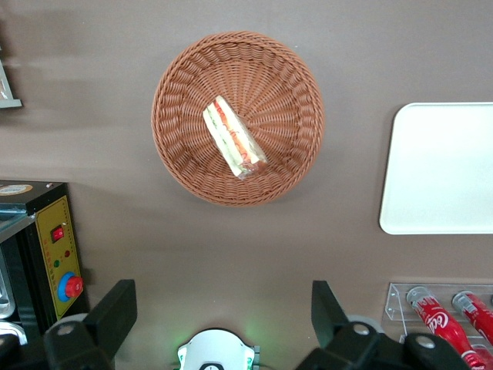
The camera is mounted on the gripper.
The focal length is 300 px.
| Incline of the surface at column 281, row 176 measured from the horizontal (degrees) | 55 |
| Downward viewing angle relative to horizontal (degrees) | 72 |
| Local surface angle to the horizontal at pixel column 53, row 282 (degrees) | 86 |
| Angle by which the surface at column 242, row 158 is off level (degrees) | 33 |
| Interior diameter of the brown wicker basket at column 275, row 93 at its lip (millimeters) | 277 |
